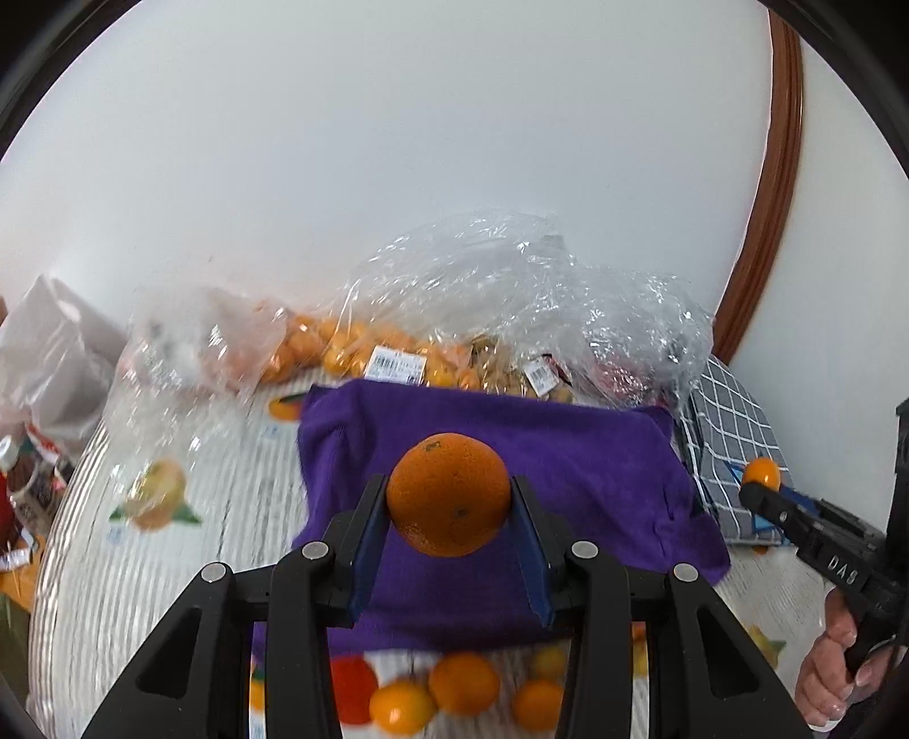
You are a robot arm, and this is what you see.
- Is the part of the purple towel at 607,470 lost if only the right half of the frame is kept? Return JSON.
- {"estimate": "no"}
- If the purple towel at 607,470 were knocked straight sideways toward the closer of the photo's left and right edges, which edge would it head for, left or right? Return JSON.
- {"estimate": "right"}
